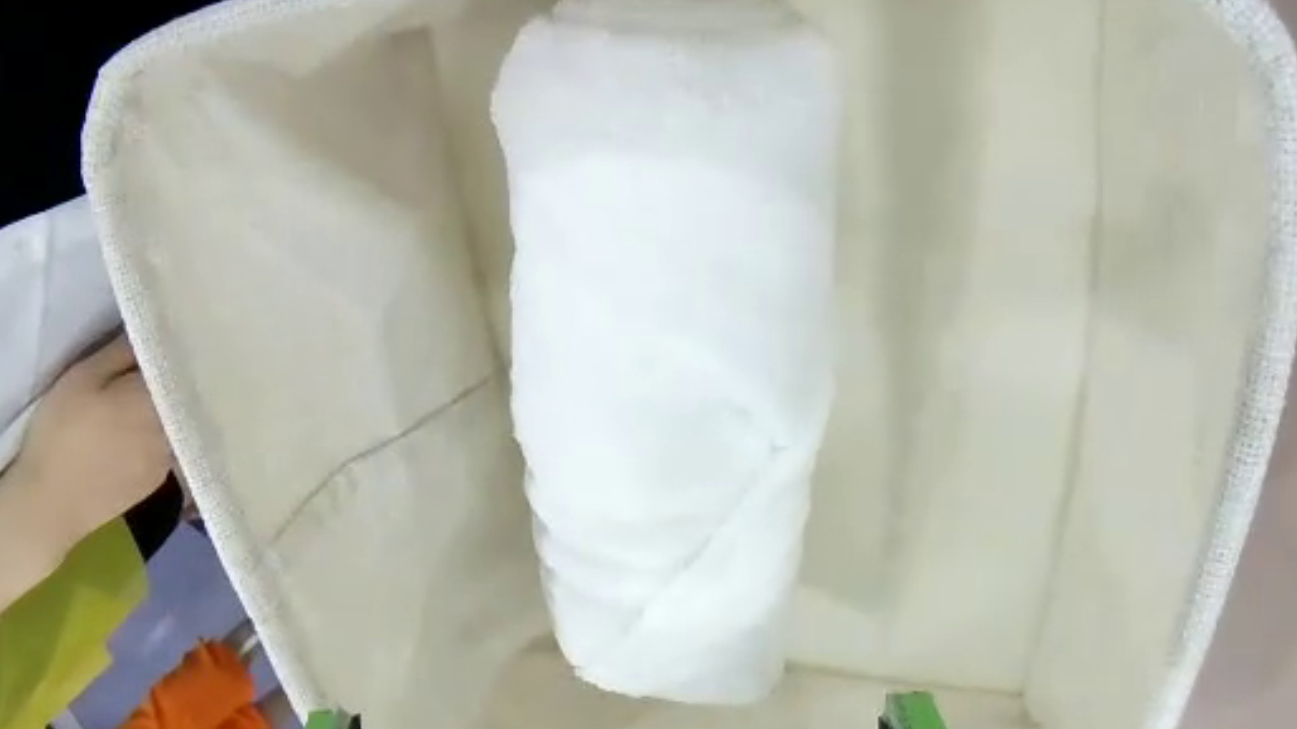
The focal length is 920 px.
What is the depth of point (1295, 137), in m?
0.090
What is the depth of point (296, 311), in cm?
22.3
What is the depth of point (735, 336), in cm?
21.3
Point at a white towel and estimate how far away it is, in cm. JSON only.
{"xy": [669, 329], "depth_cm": 21.4}
